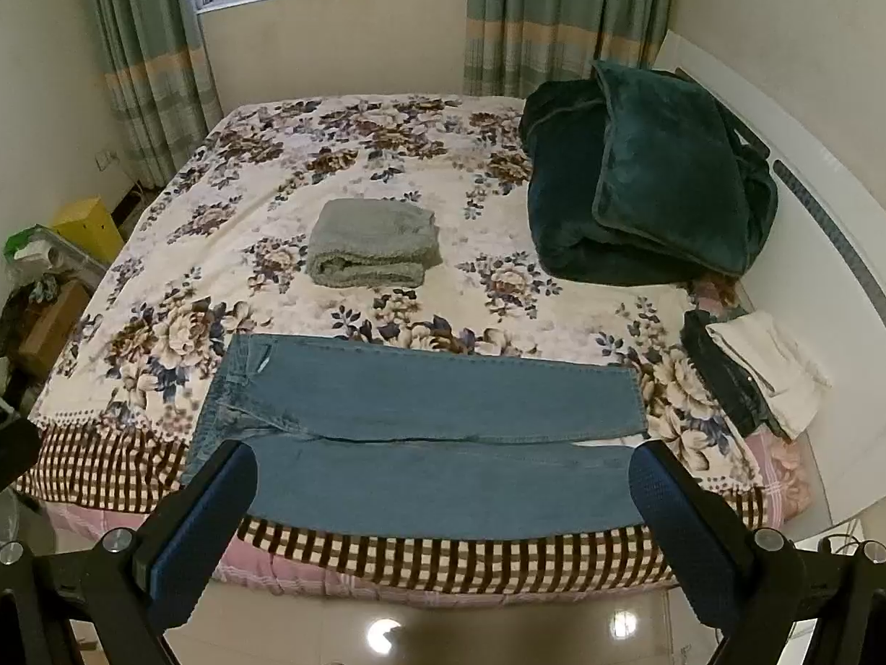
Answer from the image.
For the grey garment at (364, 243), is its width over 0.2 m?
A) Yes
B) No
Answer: A) Yes
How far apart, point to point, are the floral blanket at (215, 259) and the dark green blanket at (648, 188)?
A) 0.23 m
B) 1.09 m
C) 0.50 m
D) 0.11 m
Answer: B) 1.09 m
